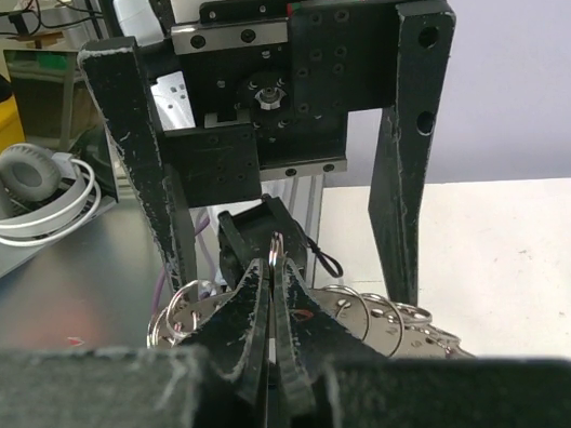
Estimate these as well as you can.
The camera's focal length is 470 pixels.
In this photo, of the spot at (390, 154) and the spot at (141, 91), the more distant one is the spot at (390, 154).
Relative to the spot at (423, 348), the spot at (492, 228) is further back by 432 mm.
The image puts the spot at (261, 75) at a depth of 197 mm.
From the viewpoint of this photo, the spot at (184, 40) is 185 mm away.
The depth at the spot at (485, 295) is 530 mm.
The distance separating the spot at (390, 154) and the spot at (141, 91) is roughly 105 mm.
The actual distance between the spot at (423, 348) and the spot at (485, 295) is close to 383 mm.
